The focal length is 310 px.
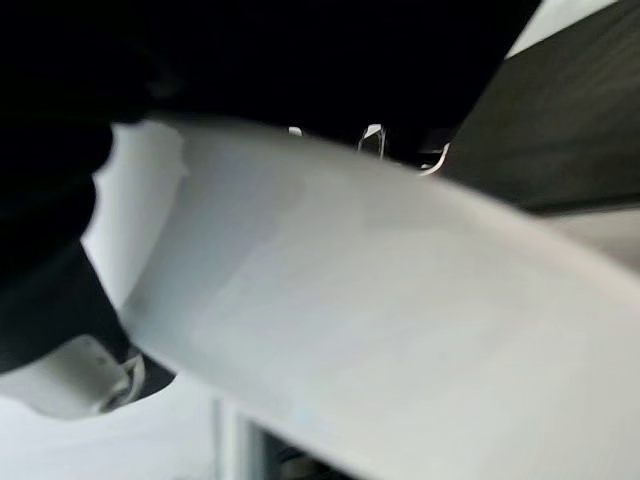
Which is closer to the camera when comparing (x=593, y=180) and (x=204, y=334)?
(x=204, y=334)

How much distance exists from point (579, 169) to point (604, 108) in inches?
2.44

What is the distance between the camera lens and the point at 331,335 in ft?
0.201

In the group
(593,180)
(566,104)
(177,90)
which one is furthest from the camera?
(566,104)

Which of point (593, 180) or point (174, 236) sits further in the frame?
point (593, 180)

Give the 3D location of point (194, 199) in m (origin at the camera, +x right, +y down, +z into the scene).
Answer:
(-0.023, -0.011, 0.064)

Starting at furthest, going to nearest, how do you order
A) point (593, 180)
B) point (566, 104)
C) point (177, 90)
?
point (566, 104) > point (593, 180) > point (177, 90)

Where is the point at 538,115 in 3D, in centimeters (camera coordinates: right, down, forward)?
(9.5, -5.7, 12.8)

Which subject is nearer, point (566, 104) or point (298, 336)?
point (298, 336)

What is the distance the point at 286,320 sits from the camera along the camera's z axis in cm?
6.2

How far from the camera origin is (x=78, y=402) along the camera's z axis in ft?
0.229

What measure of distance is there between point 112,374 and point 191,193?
0.045 m

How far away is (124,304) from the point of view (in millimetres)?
73

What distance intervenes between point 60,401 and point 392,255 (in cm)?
7.7

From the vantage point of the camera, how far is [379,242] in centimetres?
6.1

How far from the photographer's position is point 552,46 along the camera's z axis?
160 mm

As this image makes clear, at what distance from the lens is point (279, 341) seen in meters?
0.063

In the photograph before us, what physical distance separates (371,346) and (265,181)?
0.038m

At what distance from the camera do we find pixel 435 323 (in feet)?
0.206

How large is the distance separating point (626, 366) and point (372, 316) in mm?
42

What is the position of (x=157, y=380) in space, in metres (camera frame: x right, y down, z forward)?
(-0.039, 0.033, 0.084)

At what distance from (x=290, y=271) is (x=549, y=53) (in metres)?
0.194

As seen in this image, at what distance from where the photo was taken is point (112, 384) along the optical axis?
7.3 centimetres
